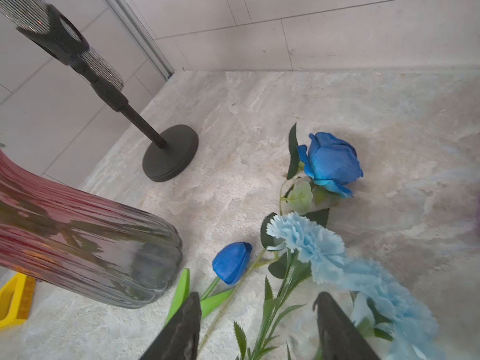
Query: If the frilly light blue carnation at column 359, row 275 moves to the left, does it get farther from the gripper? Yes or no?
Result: no
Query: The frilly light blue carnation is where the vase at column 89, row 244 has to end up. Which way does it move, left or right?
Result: right
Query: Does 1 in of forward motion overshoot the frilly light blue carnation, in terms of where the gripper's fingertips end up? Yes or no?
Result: no
